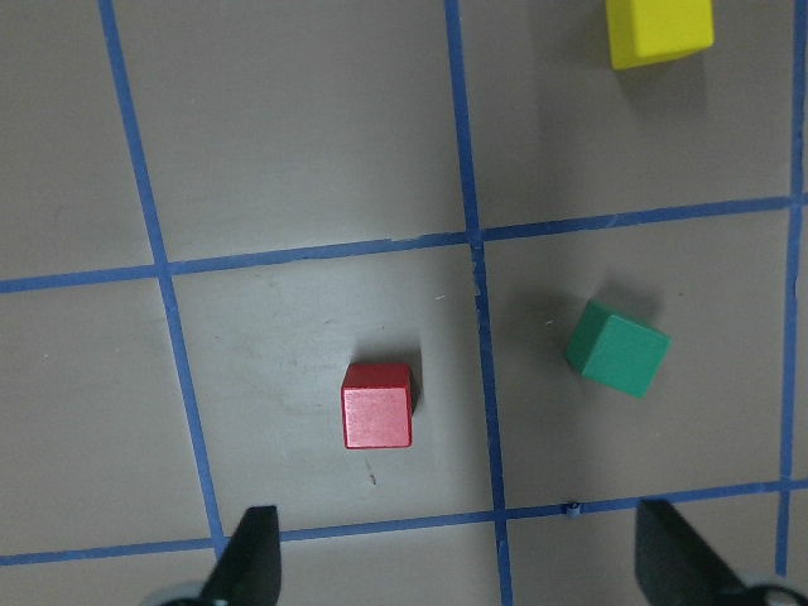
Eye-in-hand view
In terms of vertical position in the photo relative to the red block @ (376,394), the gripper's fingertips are further down.
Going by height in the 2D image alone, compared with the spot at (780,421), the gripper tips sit lower.
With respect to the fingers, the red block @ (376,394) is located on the left.
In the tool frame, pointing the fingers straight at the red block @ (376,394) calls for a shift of 36 millimetres left and 34 millimetres down.
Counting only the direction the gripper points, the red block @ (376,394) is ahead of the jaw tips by 251 millimetres.
